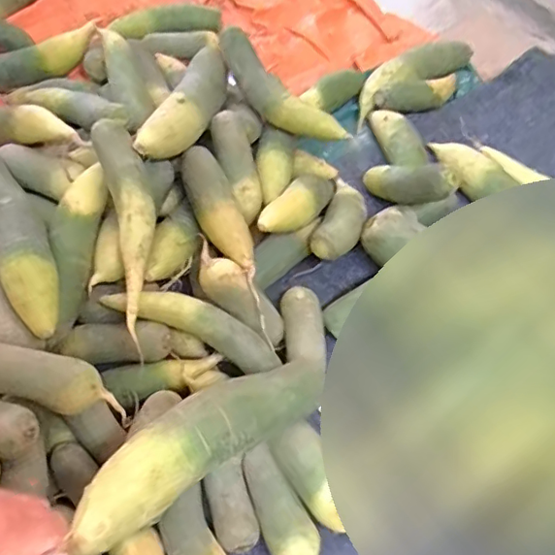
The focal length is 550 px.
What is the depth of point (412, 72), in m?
0.967
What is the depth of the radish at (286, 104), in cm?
78.3
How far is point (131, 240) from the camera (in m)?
0.620
